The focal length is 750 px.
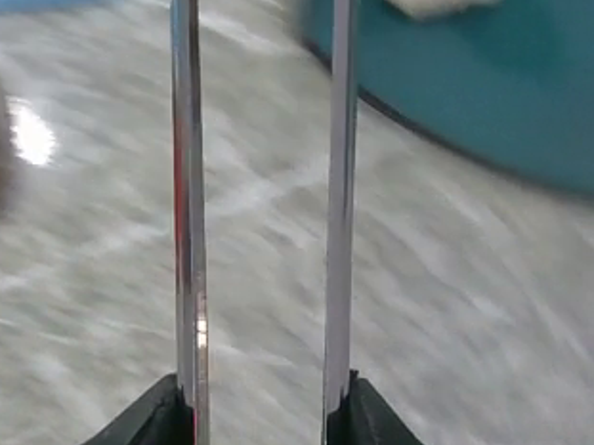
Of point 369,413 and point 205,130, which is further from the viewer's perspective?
point 205,130

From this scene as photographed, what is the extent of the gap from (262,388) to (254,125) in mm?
129

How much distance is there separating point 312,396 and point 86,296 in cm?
12.1

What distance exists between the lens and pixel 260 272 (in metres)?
0.359

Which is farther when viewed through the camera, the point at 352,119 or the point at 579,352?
the point at 579,352

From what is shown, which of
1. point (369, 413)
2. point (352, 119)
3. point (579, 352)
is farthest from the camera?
point (579, 352)

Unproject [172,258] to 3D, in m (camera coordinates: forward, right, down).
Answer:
(0.358, -0.059, 0.018)

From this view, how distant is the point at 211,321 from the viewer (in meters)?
0.363

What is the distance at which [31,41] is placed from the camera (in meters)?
0.339

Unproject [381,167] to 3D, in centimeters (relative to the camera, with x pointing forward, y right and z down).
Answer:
(34.9, 3.8, -2.5)

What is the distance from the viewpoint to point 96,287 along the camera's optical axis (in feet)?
1.184

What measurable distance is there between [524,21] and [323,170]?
105 millimetres

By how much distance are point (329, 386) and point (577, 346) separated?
0.406 feet

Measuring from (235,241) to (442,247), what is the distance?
0.097 m

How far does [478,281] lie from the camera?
1.179 ft

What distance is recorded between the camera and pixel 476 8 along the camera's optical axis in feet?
1.054

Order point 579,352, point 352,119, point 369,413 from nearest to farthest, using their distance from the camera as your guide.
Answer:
1. point 369,413
2. point 352,119
3. point 579,352

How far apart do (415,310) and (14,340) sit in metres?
0.198

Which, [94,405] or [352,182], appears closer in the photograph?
[352,182]

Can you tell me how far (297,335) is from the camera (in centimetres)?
36.5

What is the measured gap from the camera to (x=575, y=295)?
1.183 ft

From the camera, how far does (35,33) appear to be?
339 millimetres

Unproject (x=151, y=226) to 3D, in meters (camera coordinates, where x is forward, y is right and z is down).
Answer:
(0.355, -0.068, 0.002)
